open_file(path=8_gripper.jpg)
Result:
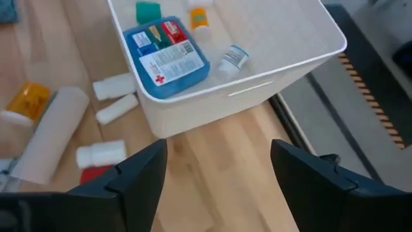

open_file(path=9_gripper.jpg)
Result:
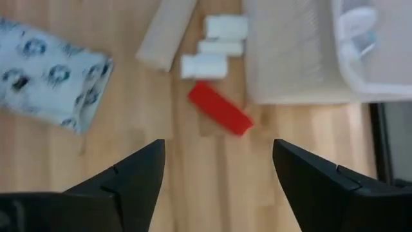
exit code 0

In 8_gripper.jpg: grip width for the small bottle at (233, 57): 45 millimeters
